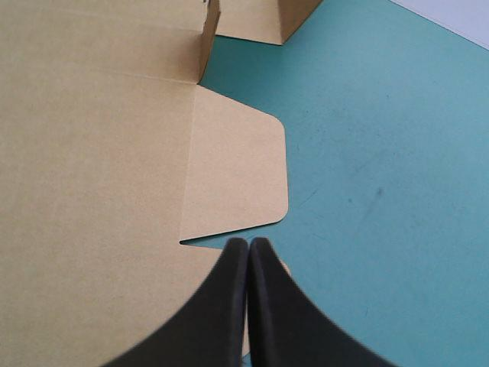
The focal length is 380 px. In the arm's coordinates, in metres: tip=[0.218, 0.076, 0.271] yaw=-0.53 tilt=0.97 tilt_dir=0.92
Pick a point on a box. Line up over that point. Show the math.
Box: pixel (100, 152)
Spot straight below the gripper: (196, 354)
Error right in the picture ≈ -0.103 m
Error up in the picture ≈ 0.166 m
Picture right, in the arm's axes = (cos(yaw), sin(yaw)) = (cos(-0.53), sin(-0.53)) = (0.863, -0.506)
Picture up, in the arm's axes = (-sin(yaw), cos(yaw)) = (0.506, 0.863)
Move = error right × picture right + error up × picture up = -0.103 × (0.863, -0.506) + 0.166 × (0.506, 0.863) = (-0.005, 0.195) m
Target = tip + move = (0.218, 0.076) + (-0.005, 0.195) = (0.213, 0.271) m
Length of the move = √((-0.005)² + 0.195²) = 0.195 m
Already lined up (within 0.02 m)? 0.195 ≥ 0.02, so no
